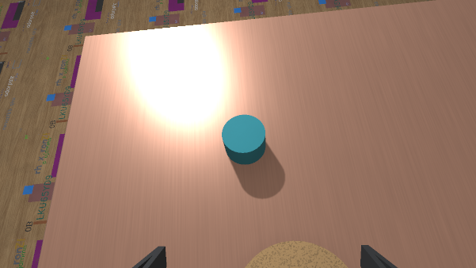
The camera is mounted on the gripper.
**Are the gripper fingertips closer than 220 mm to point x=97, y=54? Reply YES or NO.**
NO

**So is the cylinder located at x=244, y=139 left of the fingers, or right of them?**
Looks like left.

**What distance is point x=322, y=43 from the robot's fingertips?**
My estimate: 288 mm.

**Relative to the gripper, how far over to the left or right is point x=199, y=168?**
From here, 59 mm to the left.

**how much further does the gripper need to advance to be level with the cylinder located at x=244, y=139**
143 mm or so.

